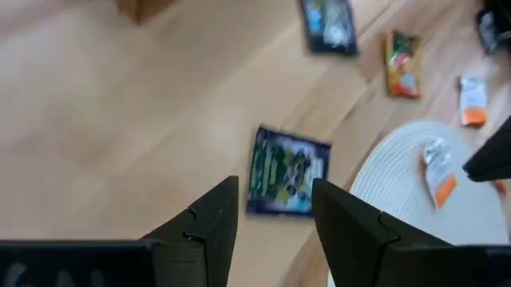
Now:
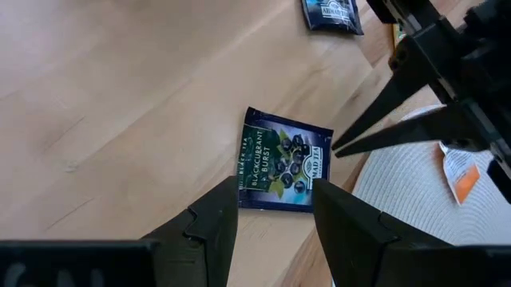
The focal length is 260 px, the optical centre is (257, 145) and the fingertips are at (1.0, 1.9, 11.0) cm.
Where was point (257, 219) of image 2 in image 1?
[266, 224]
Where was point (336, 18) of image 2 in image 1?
[336, 41]
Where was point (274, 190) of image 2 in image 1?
[280, 198]
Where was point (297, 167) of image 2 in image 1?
[300, 179]
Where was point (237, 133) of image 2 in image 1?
[249, 147]
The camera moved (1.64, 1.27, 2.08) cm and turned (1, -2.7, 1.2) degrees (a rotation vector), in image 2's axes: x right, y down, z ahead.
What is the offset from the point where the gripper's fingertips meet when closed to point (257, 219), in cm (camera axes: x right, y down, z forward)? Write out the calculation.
Same point in image 1: (266, 224)
Lens distortion: small
Corrected for the turn = (266, 224) rotated by (-1, 2.7, -1.2) degrees = (280, 229)
Shift in x = 280 - 257 = 23 px
Pixels from centre = 280 - 257 = 23 px
Depth = (focal length × move right - pixels from centre × move ahead) / shift = (260 × 1.64 - 23 × 2.08) / 23 = (426.4 - 47.84) / 23 = 378.56 / 23 = 16.5 cm
Right of the camera = (x - centre x) × depth / focal length = (257 - 257) × 16.5 / 260 = 0.0 cm
Down from the camera = (y - centre y) × depth / focal length = (219 - 145) × 16.5 / 260 = 4.7 cm
Offset = (right, down, depth) - fingertips = (0.0, 4.7, 16.5) - (1.0, 1.9, 11.0) = (-1.0, 2.8, 5.5) cm
If I closed now, would that point be between the fingertips? no
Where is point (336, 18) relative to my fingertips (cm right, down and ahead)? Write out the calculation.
Same point in image 1: (336, 41)
Lens distortion: small
Corrected for the turn = (336, 41) rotated by (-1, 2.7, -1.2) degrees = (347, 43)
Shift in y = 43 - 18 = 25 px
Pixels from centre = 43 - 145 = -102 px
Depth = (focal length × move down - pixels from centre × move ahead) / shift = (260 × 1.27 - (-102) × 2.08) / 25 = (330.2 - (-212.16)) / 25 = 542.36 / 25 = 21.7 cm
Right of the camera = (x - centre x) × depth / focal length = (336 - 257) × 21.7 / 260 = 6.6 cm
Down from the camera = (y - centre y) × depth / focal length = (18 - 145) × 21.7 / 260 = -10.6 cm
Offset = (right, down, depth) - fingertips = (6.6, -10.6, 21.7) - (1.0, 1.9, 11.0) = (5.6, -12.5, 10.7) cm
If I closed now, would that point be between the fingertips? no
